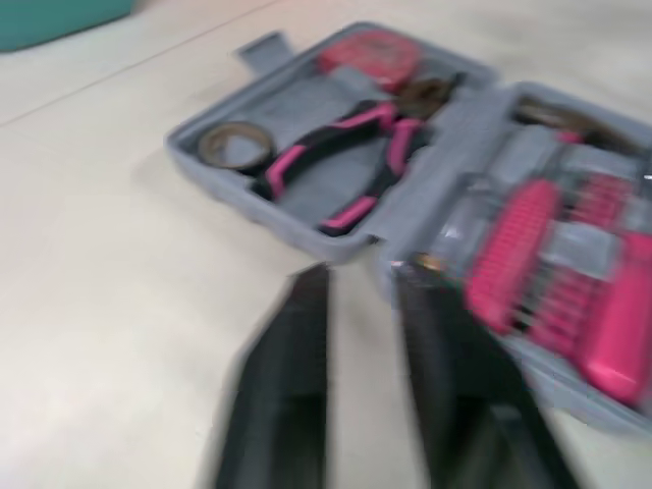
What depth would a depth sensor at the camera report for the surface at column 326, row 87?
Answer:
I'd say 259 millimeters.
Checking: how far is the surface at column 167, row 52 from my camera right now?
Answer:
Approximately 286 millimeters.
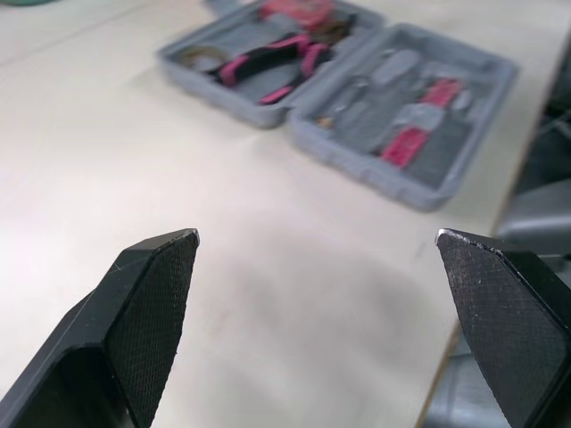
What depth would a depth sensor at the camera report for the surface at column 332, row 376?
Answer:
I'd say 156 millimeters.
Checking: how far is the surface at column 119, row 274 from my camera right now?
Answer:
Approximately 68 millimeters.
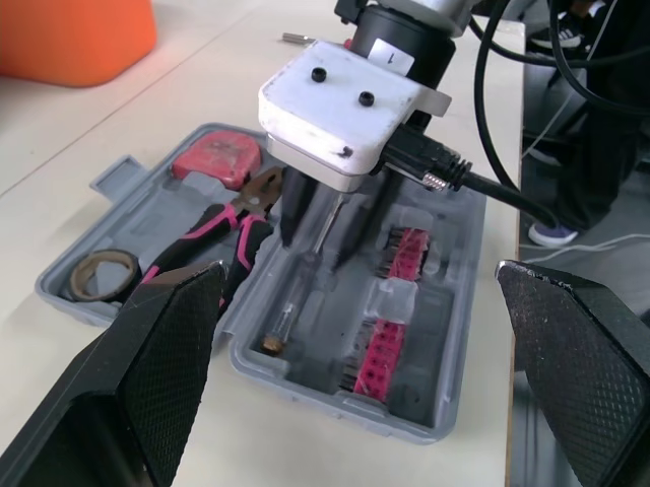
What depth would a depth sensor at the camera report for the surface at column 466, row 330?
Answer:
I'd say 225 millimeters.
Checking: how far is the surface at column 161, row 332 from my camera right now?
Answer:
Approximately 66 millimeters.
